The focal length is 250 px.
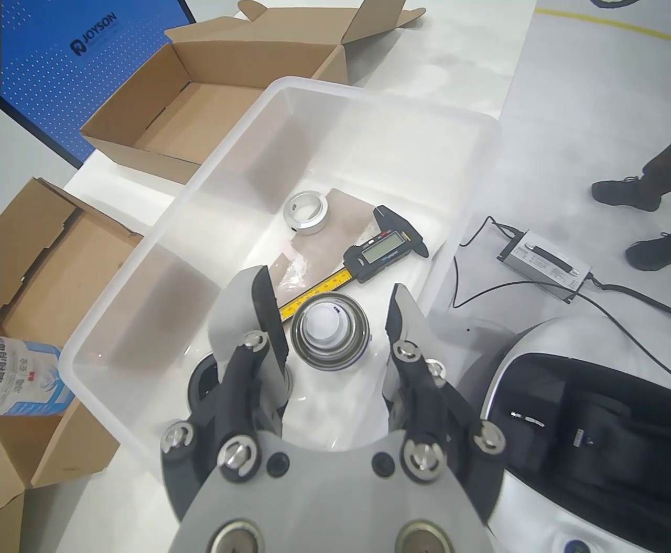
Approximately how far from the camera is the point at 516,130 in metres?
1.17

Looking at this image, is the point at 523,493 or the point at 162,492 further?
the point at 523,493

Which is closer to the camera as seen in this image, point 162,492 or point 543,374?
point 162,492

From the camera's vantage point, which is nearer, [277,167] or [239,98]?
[277,167]

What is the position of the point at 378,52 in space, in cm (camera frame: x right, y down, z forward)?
(7.4, -37.0, 37.5)

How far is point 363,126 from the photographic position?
22.6cm

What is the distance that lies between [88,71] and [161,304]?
2.47 metres

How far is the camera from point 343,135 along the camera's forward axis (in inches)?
9.68

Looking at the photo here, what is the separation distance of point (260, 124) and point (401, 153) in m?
0.13

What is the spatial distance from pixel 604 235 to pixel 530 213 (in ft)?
0.93

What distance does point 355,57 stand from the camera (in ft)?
1.24

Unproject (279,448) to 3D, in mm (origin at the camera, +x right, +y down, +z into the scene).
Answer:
(-13, 41, 63)

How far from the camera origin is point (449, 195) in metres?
0.25

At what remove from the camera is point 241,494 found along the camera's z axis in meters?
0.05

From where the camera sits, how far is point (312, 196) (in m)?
0.28

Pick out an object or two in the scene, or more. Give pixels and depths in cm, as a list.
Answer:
- brown sheet (346, 209): 27.7 cm

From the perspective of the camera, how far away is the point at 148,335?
7.99 inches

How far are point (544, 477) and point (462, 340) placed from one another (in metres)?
0.44
